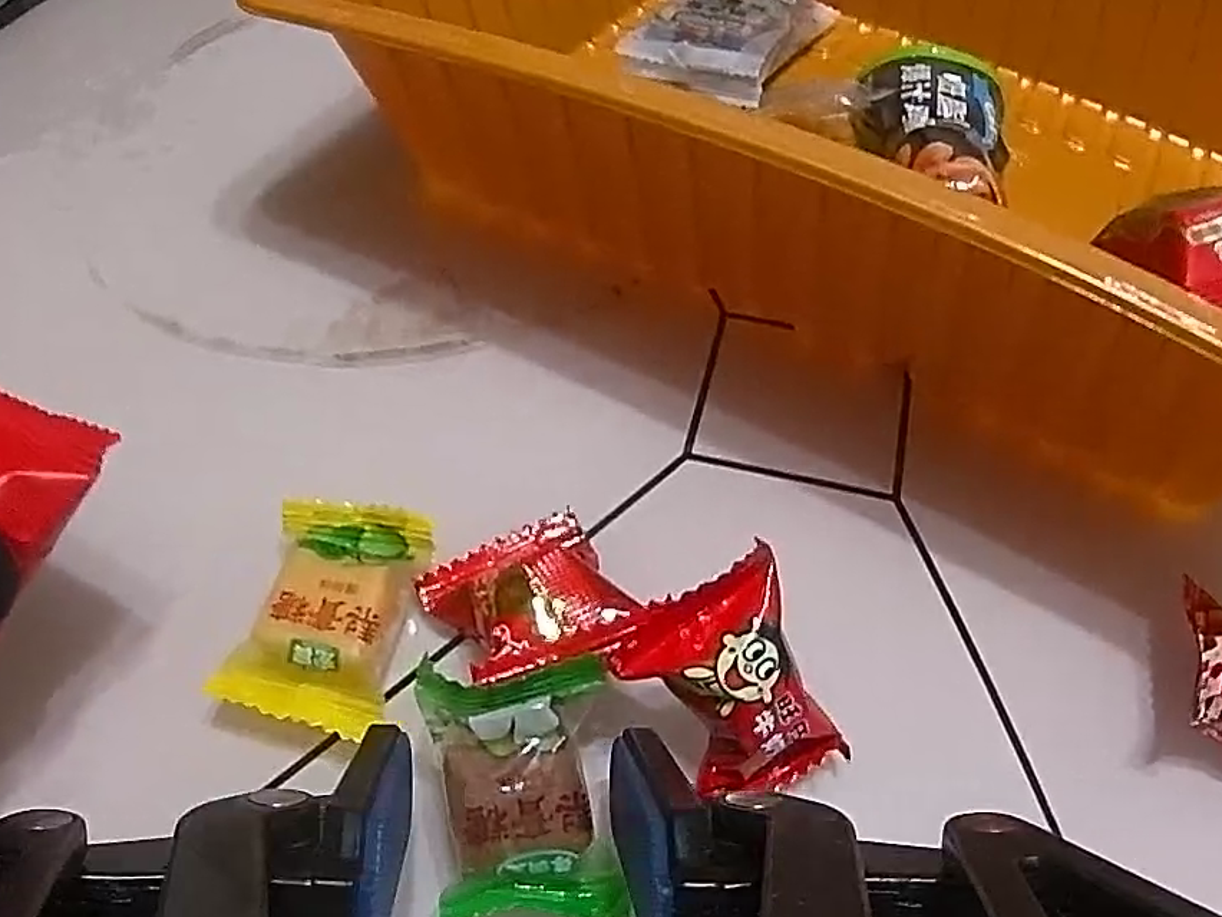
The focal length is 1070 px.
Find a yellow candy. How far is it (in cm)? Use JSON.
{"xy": [323, 624], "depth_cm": 18.8}
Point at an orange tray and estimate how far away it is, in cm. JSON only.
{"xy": [930, 352], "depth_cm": 21.3}
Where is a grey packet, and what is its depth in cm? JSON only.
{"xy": [722, 29], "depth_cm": 28.3}
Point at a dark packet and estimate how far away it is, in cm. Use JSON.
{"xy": [937, 115], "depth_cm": 26.3}
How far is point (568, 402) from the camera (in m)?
0.234
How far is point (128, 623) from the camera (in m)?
0.207
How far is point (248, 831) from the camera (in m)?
0.088
